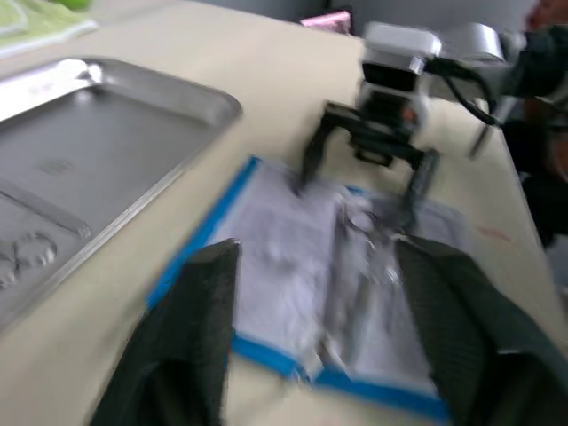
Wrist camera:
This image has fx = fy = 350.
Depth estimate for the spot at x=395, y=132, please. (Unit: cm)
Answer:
27.1
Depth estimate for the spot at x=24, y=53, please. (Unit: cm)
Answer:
44.7
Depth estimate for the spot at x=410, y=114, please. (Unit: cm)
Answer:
26.9
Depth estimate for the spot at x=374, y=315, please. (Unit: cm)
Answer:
19.7
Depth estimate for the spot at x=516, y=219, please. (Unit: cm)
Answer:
28.5
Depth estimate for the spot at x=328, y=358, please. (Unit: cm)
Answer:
17.6
